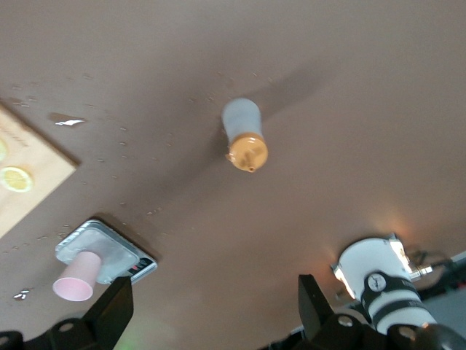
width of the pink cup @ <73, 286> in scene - 7.0 cm
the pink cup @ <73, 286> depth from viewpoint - 57.3 cm
